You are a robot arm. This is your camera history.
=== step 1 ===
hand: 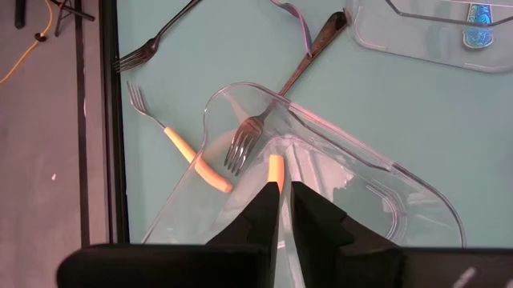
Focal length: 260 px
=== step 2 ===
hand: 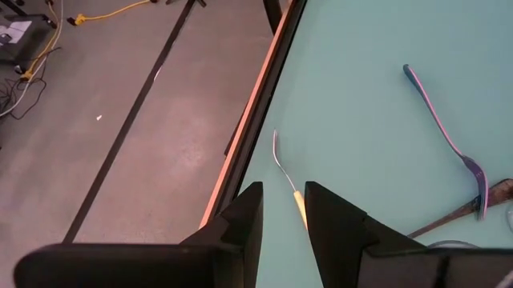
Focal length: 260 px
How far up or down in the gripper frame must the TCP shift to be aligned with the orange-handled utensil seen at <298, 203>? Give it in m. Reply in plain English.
Around 0.115 m down, I think.

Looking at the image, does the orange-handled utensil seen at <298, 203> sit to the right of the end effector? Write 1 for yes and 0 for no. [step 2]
1

